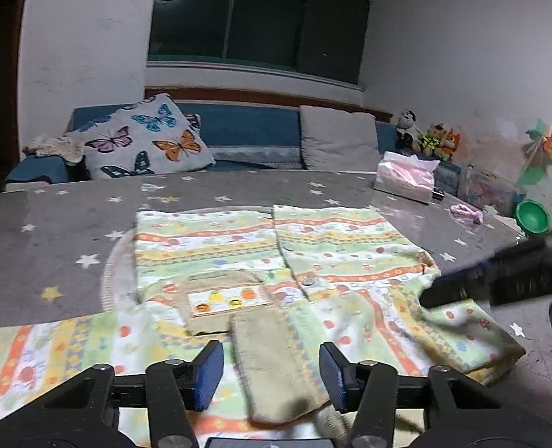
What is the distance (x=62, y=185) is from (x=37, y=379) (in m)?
0.434

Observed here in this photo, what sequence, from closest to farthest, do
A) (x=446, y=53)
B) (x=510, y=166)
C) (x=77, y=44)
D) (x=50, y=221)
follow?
(x=50, y=221), (x=77, y=44), (x=510, y=166), (x=446, y=53)

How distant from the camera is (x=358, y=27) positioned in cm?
286.8

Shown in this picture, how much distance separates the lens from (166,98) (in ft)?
5.363

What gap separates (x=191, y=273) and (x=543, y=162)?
2.215 m

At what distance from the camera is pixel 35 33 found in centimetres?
128.2

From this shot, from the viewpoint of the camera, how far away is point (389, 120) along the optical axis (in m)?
2.790

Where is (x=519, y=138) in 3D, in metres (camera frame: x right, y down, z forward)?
(1.583, -0.622, 1.721)

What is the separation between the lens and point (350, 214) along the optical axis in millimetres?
478

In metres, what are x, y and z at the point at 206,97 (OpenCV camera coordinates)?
(-0.454, -0.856, 2.093)

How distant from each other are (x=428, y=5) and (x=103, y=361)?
3167 mm

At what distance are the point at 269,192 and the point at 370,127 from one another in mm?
1932

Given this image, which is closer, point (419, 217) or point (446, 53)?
point (419, 217)

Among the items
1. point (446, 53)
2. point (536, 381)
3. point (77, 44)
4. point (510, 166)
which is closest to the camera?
point (536, 381)

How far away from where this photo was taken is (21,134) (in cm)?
147.8

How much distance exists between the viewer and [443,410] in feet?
0.209

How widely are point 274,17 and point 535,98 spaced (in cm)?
214.8

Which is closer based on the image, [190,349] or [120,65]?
[190,349]

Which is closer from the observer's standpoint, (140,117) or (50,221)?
(50,221)

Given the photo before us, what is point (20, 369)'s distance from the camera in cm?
15.9

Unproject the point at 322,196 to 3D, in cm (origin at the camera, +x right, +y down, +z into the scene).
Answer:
(7.9, -4.7, 56.9)

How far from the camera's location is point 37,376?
0.159 meters

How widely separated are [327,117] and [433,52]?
1.196 m
